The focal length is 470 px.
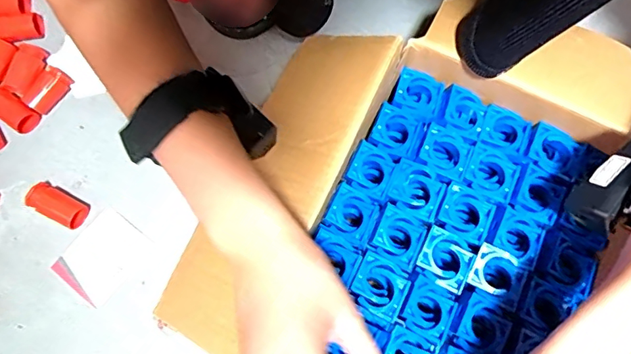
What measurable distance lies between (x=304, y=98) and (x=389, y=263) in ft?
0.48

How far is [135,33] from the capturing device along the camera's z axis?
0.843 ft

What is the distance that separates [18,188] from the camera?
0.42 meters

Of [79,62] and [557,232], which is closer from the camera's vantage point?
[557,232]

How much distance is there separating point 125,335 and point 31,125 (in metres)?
0.21

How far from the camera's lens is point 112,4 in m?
0.26

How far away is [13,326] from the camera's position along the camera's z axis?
1.283 ft

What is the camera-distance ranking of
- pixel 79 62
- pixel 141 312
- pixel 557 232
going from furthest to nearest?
pixel 79 62 > pixel 141 312 > pixel 557 232

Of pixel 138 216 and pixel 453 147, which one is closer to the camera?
pixel 453 147

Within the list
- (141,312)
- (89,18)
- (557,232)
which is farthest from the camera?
(141,312)

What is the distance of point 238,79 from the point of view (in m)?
0.47

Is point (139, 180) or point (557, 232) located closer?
point (557, 232)

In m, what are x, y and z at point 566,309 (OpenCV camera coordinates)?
(0.188, 0.099, 0.349)

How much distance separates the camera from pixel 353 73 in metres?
0.36

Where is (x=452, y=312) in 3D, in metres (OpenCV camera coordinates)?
(0.100, 0.099, 0.342)

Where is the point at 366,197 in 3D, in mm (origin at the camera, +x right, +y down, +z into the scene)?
(40, 16, 368)

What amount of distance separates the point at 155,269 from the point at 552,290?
1.061 feet

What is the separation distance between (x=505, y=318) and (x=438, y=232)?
0.249 ft

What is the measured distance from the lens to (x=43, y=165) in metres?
0.43

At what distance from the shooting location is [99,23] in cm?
25.7

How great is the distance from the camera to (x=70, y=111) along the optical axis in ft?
1.44

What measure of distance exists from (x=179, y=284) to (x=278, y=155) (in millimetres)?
123

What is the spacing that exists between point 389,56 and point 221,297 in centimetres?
21.6
